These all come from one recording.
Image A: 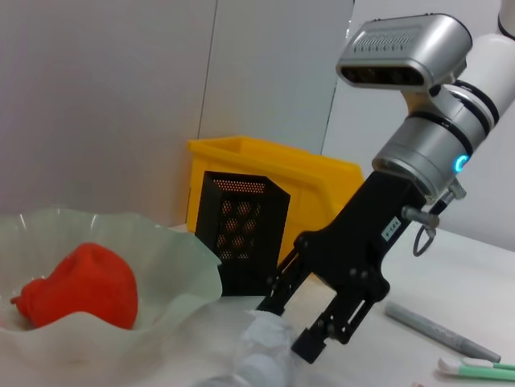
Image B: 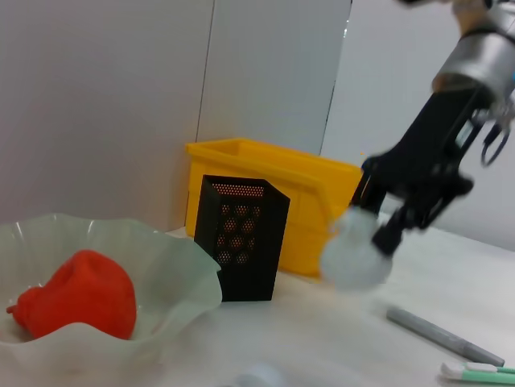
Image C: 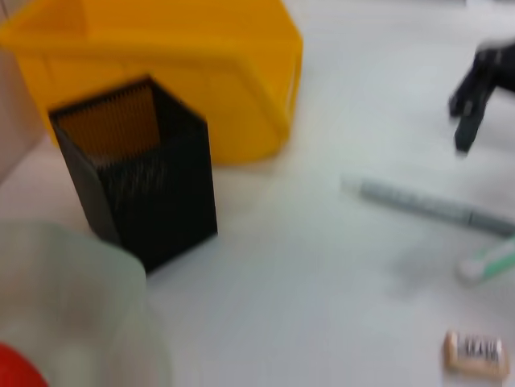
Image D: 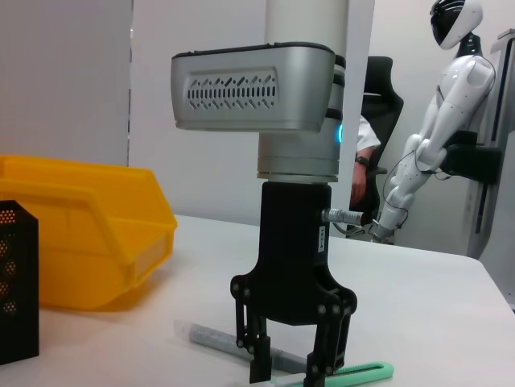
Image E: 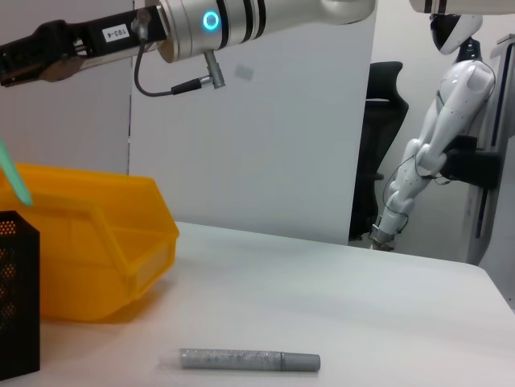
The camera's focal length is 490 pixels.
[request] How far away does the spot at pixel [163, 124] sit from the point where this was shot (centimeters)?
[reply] 85.8
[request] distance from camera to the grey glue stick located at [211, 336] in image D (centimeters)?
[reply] 41.4
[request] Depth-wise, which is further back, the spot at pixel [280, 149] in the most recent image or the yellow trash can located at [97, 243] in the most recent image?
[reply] spot at pixel [280, 149] in the most recent image
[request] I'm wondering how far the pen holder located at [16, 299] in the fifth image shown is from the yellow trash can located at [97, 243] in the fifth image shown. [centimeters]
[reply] 9.0
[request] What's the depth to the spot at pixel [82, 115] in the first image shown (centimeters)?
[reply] 48.5
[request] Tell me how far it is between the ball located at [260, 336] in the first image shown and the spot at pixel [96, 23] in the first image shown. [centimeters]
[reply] 32.9
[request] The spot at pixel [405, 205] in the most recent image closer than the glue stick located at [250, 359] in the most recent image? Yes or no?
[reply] No
